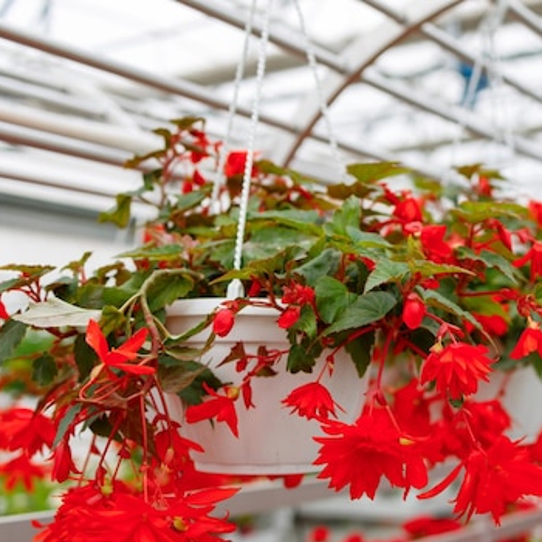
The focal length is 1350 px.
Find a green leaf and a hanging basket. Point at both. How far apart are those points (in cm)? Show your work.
Green leaf: at (56, 315), depth ≈ 129.9 cm
Hanging basket: at (268, 414), depth ≈ 143.5 cm
Difference across the image ≈ 21.5 cm
Depth difference = 143.5 - 129.9 = 13.6 cm
Distance = √(difference across the image² + depth difference²) = √(21.5² + 13.6²) = 25.4 cm
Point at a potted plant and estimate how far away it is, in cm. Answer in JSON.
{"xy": [324, 319], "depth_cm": 135.7}
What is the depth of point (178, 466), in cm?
135.3
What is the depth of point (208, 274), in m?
1.50
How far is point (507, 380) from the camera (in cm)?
178.6
